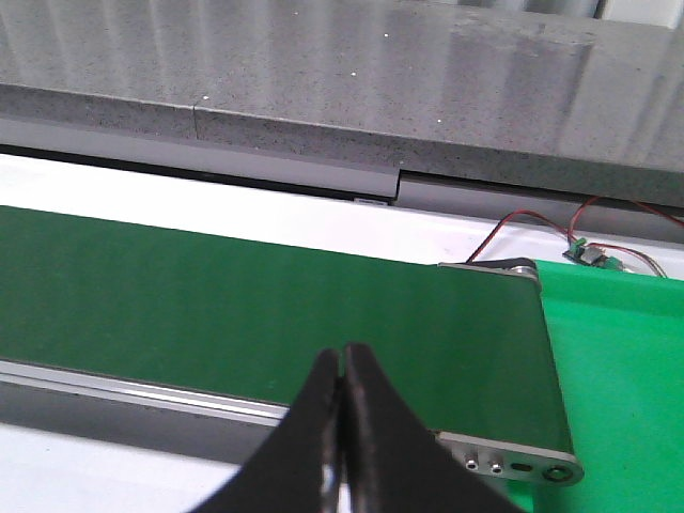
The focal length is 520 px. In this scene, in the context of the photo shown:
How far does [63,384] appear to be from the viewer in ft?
1.059

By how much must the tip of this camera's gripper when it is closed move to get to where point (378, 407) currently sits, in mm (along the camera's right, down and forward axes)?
(4, -5, -31)

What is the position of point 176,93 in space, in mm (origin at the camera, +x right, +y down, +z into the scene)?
(-180, -168, 589)

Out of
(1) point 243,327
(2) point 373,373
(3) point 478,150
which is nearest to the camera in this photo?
(2) point 373,373

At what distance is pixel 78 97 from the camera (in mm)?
575

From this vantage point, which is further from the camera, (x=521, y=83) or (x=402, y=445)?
(x=521, y=83)

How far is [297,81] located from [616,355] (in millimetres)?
452

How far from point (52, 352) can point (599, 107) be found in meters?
0.623

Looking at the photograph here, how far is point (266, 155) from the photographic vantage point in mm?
595

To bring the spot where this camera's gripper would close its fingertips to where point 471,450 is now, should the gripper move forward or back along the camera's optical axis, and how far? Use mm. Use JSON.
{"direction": "forward", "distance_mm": 179}

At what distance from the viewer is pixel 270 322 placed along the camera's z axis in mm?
359

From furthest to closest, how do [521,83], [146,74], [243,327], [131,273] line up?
[521,83] > [146,74] > [131,273] > [243,327]

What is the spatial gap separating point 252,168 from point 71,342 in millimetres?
322

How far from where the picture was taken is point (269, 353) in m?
0.338

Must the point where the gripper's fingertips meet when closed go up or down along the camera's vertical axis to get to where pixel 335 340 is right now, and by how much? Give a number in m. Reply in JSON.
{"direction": "down", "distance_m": 0.032}

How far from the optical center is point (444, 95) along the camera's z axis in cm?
64.1

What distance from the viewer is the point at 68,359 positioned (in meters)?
0.325

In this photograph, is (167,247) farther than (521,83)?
No

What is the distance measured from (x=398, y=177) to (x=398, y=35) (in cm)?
34.6

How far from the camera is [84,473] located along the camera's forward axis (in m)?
0.340

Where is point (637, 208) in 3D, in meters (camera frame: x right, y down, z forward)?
(0.320, -0.038, 0.568)

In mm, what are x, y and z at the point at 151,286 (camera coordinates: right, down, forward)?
(-135, 31, 381)

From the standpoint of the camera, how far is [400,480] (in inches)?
2.59

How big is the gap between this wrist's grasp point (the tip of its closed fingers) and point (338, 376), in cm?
2.1

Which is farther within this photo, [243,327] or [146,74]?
[146,74]

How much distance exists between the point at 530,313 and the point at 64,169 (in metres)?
0.544

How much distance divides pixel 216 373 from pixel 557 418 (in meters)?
0.204
